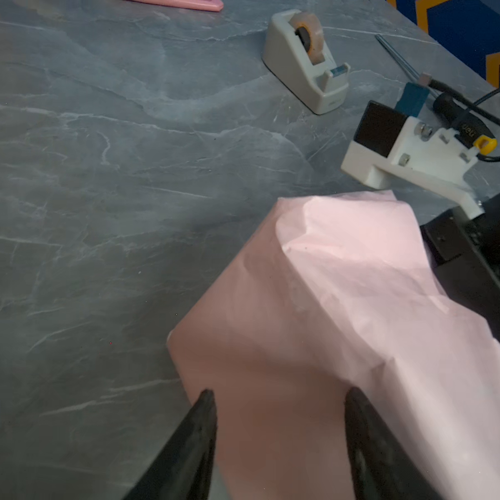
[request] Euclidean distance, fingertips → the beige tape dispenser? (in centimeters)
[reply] 34
